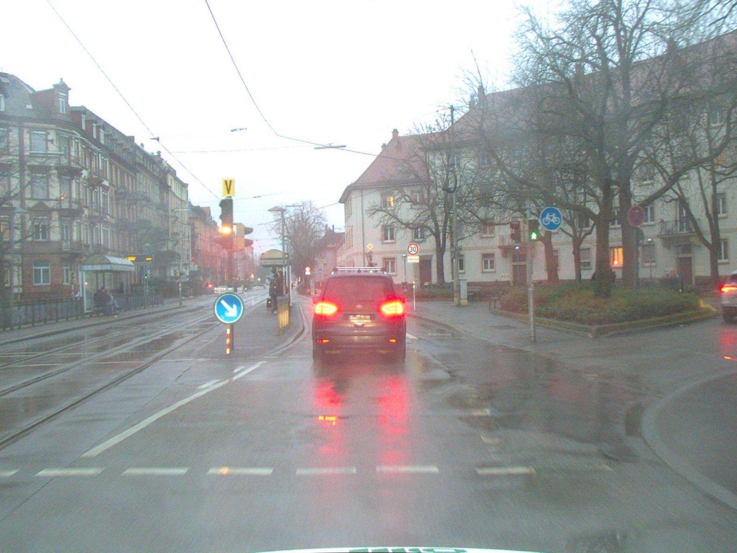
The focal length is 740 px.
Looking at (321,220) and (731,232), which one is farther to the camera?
(731,232)

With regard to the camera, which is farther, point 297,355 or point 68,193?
point 68,193

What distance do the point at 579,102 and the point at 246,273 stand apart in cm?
1261

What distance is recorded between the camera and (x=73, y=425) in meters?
8.05

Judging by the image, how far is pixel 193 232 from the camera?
1588 centimetres

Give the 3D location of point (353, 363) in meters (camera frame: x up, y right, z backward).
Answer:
(-1.52, -0.28, -13.63)

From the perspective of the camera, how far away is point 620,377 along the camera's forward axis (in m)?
11.4

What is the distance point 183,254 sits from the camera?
15.8 metres

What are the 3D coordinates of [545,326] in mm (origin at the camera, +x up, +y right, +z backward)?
(-1443, 5297, -22227)

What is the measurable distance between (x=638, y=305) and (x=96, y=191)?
67.2 meters

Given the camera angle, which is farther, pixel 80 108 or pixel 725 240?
pixel 80 108

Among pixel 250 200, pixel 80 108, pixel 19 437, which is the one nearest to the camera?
pixel 19 437

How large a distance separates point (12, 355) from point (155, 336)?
12.3 ft

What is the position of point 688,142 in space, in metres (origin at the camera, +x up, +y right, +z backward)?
(4.19, 10.51, -24.37)

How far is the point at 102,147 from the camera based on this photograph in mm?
78438

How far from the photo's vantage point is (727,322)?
21.3 metres

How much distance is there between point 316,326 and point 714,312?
16504 millimetres

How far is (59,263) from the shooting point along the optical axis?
66721mm

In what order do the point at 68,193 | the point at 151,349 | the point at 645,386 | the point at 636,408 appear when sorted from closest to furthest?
the point at 636,408, the point at 645,386, the point at 151,349, the point at 68,193

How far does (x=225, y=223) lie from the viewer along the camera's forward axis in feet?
53.5

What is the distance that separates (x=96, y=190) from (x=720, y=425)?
254 feet

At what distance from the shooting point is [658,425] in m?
7.76

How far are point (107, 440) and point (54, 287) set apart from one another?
64.6m
